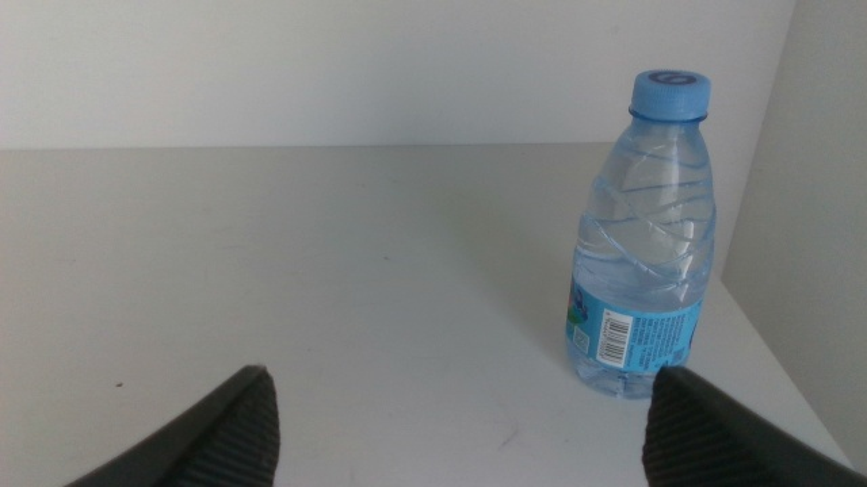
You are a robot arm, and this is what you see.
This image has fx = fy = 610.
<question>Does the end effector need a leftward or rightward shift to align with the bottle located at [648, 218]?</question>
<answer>Right.</answer>
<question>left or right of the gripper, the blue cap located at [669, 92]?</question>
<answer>Right.</answer>
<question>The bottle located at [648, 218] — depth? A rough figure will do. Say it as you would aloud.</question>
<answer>Twenty-seven centimetres.</answer>
